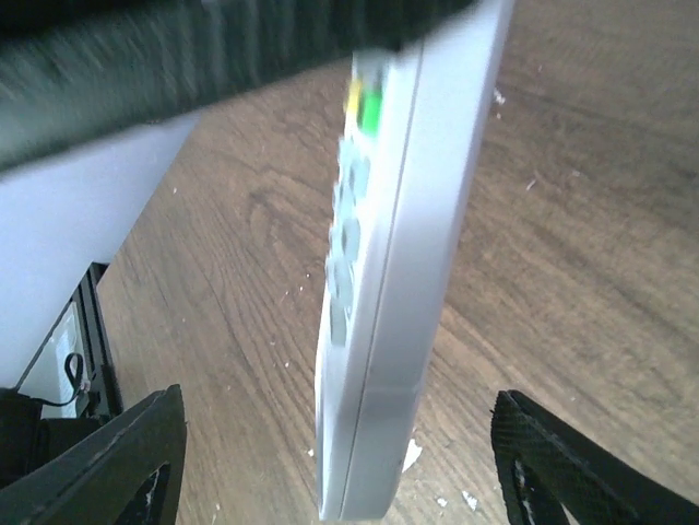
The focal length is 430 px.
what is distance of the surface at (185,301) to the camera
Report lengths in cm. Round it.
46 centimeters.
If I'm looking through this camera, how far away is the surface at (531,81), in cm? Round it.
27 centimeters.
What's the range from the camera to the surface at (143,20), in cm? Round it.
4 centimeters.
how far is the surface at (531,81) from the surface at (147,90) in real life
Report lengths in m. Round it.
0.29 meters.
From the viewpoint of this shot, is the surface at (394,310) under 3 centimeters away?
No.
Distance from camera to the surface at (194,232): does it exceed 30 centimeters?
Yes.
